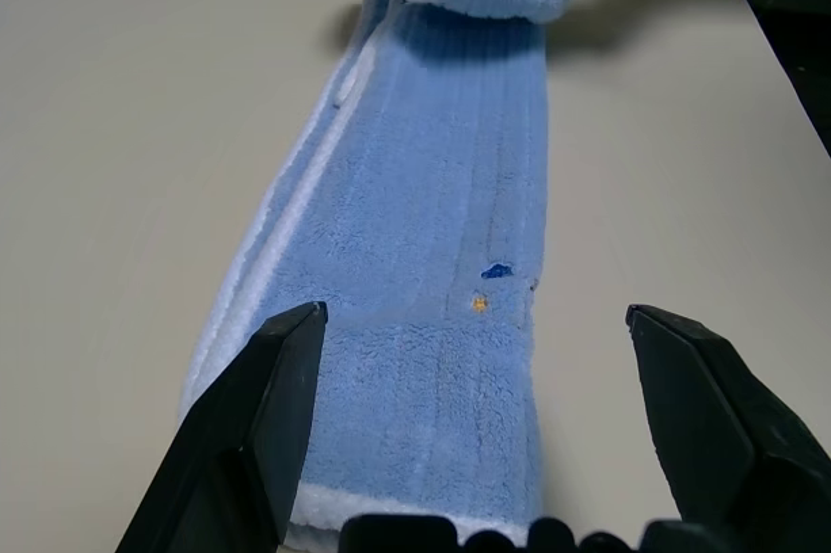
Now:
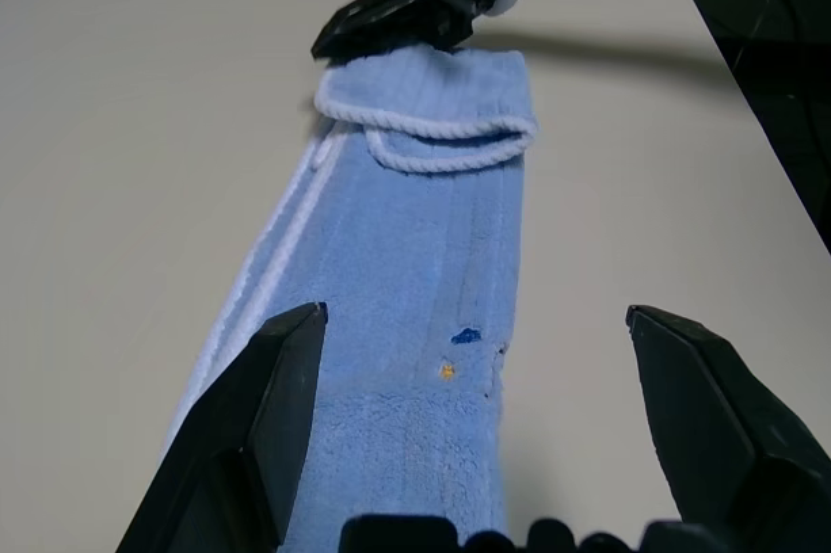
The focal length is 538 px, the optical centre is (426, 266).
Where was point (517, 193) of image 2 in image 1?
[543, 134]
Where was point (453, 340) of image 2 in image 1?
[483, 275]
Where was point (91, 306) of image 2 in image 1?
[110, 237]
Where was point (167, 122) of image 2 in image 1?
[179, 57]
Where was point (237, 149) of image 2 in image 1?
[254, 86]
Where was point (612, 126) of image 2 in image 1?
[637, 73]
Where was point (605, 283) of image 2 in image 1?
[633, 226]
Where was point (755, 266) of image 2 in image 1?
[785, 213]
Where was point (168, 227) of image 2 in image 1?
[186, 160]
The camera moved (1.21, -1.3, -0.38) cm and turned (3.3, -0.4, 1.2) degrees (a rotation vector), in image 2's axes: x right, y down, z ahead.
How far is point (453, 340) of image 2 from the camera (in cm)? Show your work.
Match in image 1: (483, 275)
Lens distortion: small
With the camera's turn undone = (483, 275) rotated by (-3.3, 0.4, -1.2) degrees = (487, 305)
Shift in y = 305 - 340 = -35 px
Pixels from centre = 305 - 266 = 39 px
Depth = (focal length × move down - pixels from centre × move ahead) / shift = (538 × (-1.3) - 39 × (-0.38)) / (-35) = (-699.4 - (-14.82)) / (-35) = -684.58 / (-35) = 19.6 cm
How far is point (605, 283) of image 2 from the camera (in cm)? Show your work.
Match in image 1: (633, 226)
Lens distortion: small
With the camera's turn undone = (633, 226) rotated by (-3.3, 0.4, -1.2) degrees = (636, 253)
Shift in x = 636 - 605 = 31 px
Pixels from centre = 636 - 426 = 210 px
Depth = (focal length × move right - pixels from centre × move ahead) / shift = (538 × 1.21 - 210 × (-0.38)) / 31 = (650.98 - (-79.8)) / 31 = 730.78 / 31 = 23.6 cm
